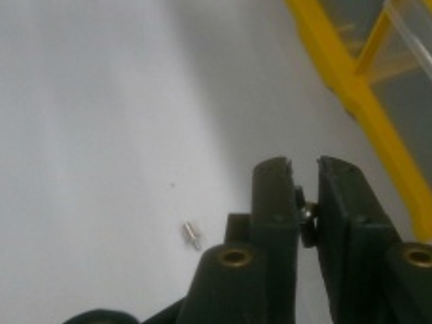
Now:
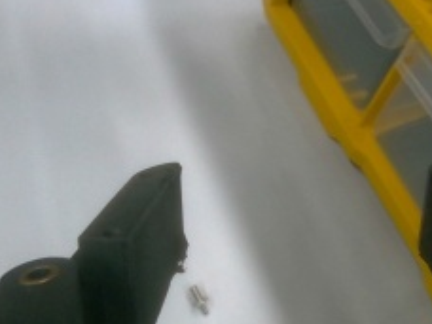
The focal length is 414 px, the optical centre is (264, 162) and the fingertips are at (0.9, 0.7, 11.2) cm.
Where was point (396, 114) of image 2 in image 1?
[391, 63]
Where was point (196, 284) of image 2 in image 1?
[190, 222]
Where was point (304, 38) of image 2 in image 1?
out of view
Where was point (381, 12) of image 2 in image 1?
out of view
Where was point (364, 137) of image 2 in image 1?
[358, 85]
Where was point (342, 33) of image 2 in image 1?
out of view
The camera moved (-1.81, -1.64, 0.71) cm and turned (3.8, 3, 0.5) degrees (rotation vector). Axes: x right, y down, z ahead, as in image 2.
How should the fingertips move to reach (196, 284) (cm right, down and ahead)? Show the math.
In image 1: (190, 222)
Lens distortion: small
Without the rotation = (190, 222) rotated by (-3.8, -3, -0.5) degrees = (167, 252)
Shift in y = 252 - 284 = -32 px
Pixels from centre = 252 - 162 = 90 px
Depth = (focal length · move down - pixels from centre · move ahead) / shift = (414 · (-1.64) - 90 · 0.71) / (-32) = (-678.96 - 63.9) / (-32) = -742.86 / (-32) = 23.2 cm
Right of the camera = (x - centre x) · depth / focal length = (196 - 264) · 23.2 / 414 = -3.8 cm
Down from the camera = (y - centre y) · depth / focal length = (284 - 162) · 23.2 / 414 = 6.8 cm
Offset = (right, down, depth) - fingertips = (-3.8, 6.8, 23.2) - (0.9, 0.7, 11.2) = (-4.7, 6.1, 12.0) cm
Between the fingers? no
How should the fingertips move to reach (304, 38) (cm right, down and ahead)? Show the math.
In image 1: out of view, so can't triangulate
Estimated depth ≈ 30.6 cm
Right of the camera = (x - centre x) · depth / focal length = (304 - 264) · 30.6 / 414 = 3.0 cm
Down from the camera = (y - centre y) · depth / focal length = (38 - 162) · 30.6 / 414 = -9.2 cm
Offset = (right, down, depth) - fingertips = (3.0, -9.2, 30.6) - (0.9, 0.7, 11.2) = (2.1, -9.9, 19.4) cm
Between the fingers? no
